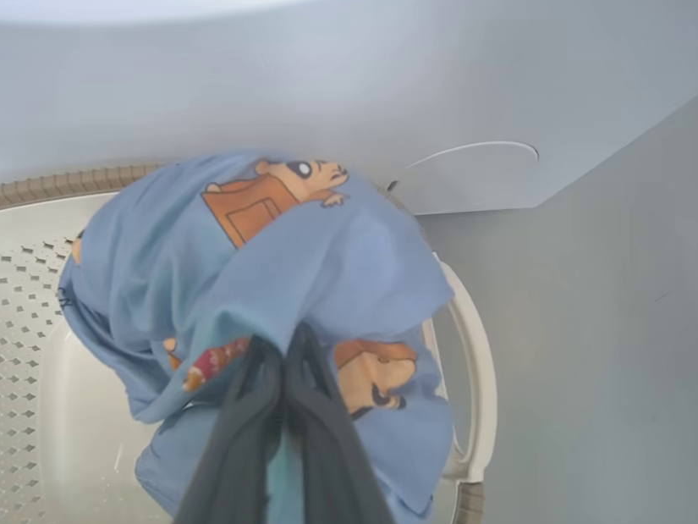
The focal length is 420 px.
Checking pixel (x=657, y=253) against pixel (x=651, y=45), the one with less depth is pixel (x=651, y=45).
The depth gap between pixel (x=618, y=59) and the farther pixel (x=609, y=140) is 4 inches.
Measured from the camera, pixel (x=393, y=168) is 11 inches away.
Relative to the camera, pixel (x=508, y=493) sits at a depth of 13 inches.
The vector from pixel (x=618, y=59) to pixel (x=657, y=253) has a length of 11 inches.
